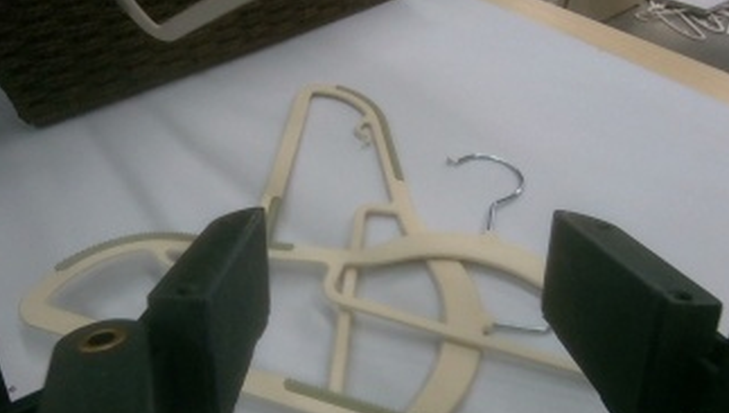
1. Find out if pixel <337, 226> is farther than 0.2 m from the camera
yes
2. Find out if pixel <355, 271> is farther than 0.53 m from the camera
no
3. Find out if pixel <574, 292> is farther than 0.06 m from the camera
yes
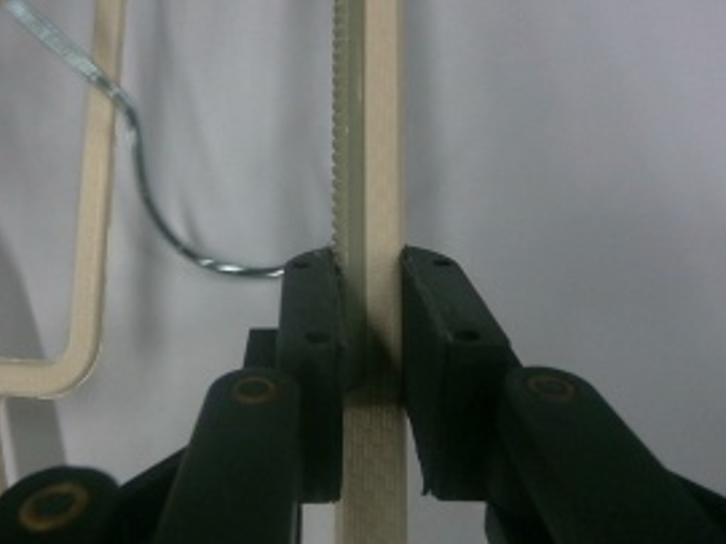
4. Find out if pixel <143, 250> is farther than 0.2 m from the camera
no
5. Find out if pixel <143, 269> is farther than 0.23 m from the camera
no
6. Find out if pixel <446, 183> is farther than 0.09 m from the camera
yes
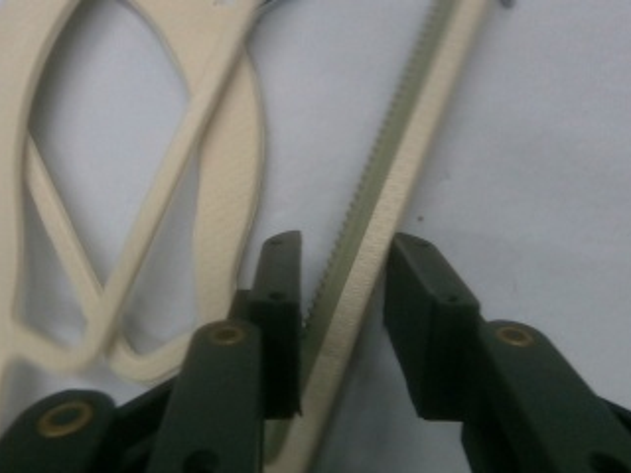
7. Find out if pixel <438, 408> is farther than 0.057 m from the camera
yes
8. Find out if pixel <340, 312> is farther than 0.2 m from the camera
no
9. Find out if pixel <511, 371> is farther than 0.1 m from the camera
no
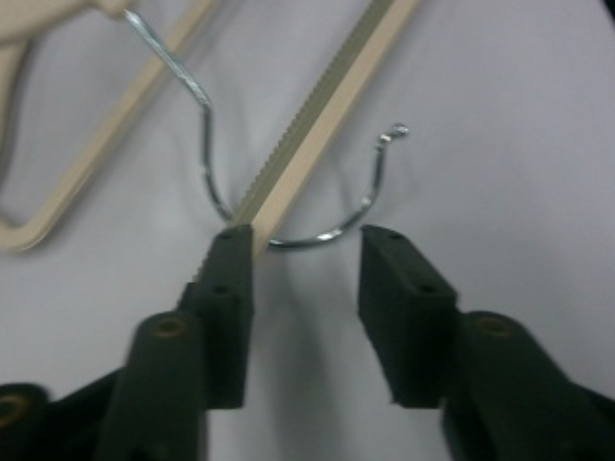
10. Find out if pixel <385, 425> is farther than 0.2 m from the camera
no
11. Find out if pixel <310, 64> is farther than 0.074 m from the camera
yes
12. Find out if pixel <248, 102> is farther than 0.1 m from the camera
yes
